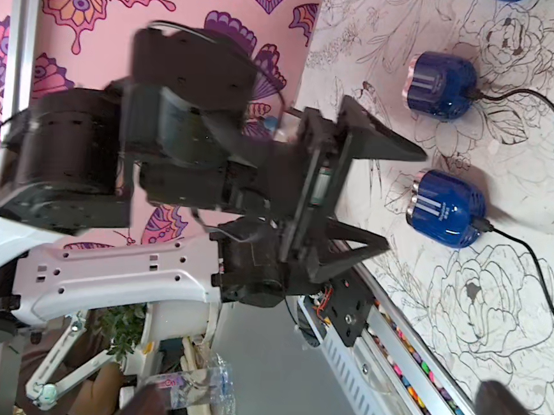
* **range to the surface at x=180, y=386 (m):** 0.877
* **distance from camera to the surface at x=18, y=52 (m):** 0.621
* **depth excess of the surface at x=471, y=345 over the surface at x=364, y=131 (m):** 0.072
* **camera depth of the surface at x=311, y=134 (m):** 0.320
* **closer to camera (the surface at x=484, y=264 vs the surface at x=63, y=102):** surface at x=63, y=102
